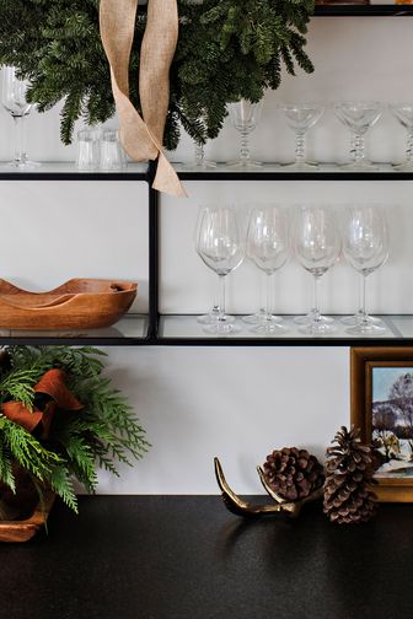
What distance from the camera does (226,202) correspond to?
2580 mm

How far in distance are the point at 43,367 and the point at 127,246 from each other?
32 centimetres

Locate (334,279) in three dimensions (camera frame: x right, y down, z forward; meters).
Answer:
(0.27, -0.07, 2.61)

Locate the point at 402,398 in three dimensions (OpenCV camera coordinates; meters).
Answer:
(0.41, 0.19, 2.60)

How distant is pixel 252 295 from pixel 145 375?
289mm

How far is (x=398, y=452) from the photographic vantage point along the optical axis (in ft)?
8.56

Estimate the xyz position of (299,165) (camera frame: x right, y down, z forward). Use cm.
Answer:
(19, -29, 247)

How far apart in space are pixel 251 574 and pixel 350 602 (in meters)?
0.20

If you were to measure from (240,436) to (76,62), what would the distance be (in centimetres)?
93

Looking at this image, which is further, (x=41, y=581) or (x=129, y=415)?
(x=129, y=415)

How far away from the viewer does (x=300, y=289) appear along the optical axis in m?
2.61

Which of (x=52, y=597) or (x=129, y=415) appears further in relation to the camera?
(x=129, y=415)

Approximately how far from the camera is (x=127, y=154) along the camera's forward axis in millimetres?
2306

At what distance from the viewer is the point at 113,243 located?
2586mm

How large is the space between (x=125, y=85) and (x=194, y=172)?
28cm

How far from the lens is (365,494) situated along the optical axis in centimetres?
244

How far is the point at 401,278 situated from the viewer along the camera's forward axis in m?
2.62

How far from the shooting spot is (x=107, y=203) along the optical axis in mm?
2572

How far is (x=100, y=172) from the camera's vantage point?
2404 mm

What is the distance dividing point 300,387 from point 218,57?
806 millimetres
